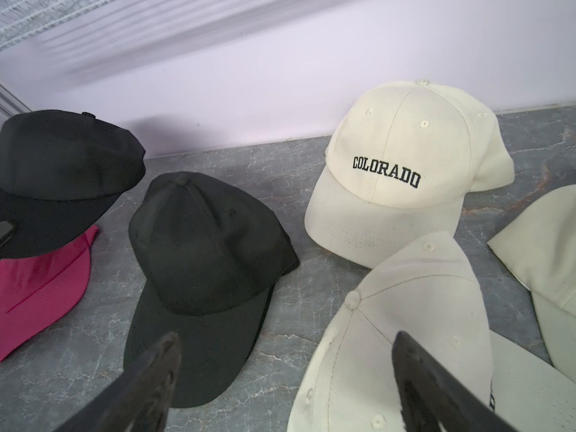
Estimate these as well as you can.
The cream cap at column 403, row 318: more than 4 in from the lens or not? -> yes
Please tell me the depth of the pink cap at column 37, row 292 as seen from the camera. (in inches) -> 14.8
Please compare the spot at pixel column 22, row 391 and the spot at pixel column 62, row 243 and say which is nearer to the camera. -> spot at pixel column 62, row 243
what's the real distance the spot at pixel column 208, row 82 to the pink cap at column 37, row 292
(in inches) -> 16.4
